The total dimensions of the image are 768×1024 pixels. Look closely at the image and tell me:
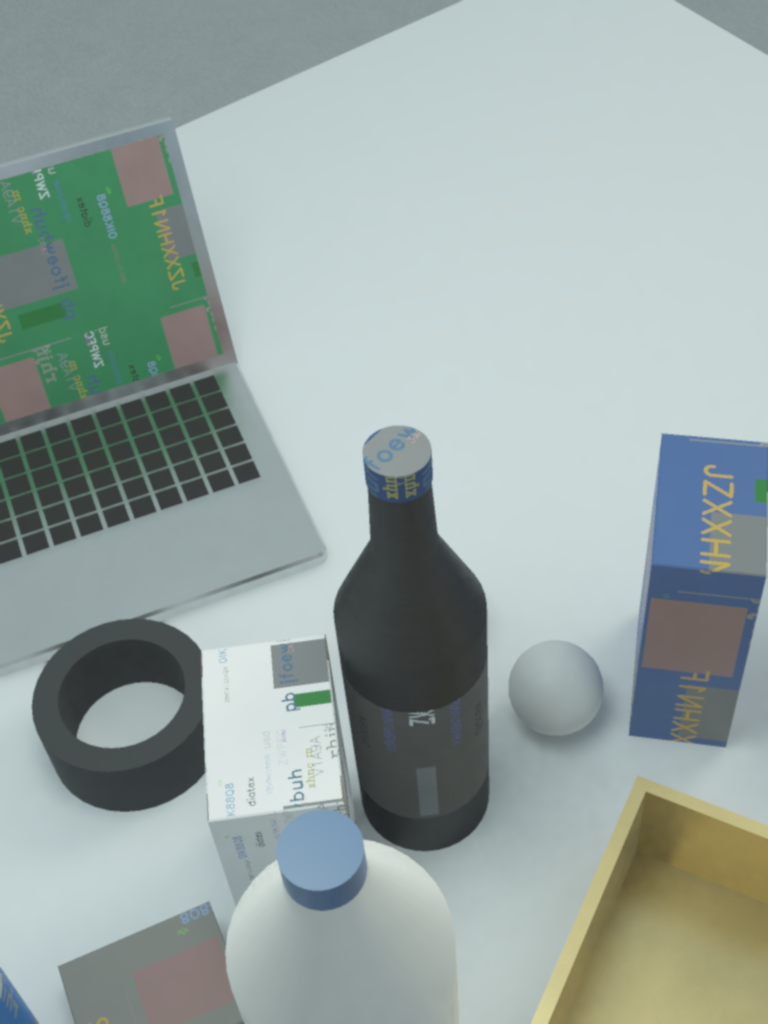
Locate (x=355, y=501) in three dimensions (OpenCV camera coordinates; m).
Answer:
(-0.020, -0.007, 0.989)

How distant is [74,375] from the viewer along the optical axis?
1033 mm

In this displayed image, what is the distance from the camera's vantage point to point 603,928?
2.539 ft

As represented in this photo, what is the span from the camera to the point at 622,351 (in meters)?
1.068

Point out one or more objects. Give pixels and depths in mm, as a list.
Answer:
- bottle (414, 658): 670 mm

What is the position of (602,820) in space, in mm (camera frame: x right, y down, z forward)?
(127, 179, 821)

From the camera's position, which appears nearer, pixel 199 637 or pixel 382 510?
pixel 382 510

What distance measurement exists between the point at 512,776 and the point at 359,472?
0.867 feet

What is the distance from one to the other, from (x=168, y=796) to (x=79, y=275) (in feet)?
1.257

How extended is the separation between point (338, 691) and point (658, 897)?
23.2 centimetres

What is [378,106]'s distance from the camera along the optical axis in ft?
4.236

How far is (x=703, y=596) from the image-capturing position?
29.07 inches

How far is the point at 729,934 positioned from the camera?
0.770 metres

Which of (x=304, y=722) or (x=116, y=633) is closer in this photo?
(x=304, y=722)

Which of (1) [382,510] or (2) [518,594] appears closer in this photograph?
(1) [382,510]

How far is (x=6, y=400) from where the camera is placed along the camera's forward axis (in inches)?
40.34

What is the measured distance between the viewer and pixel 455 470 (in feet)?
3.287

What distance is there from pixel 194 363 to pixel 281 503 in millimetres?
152
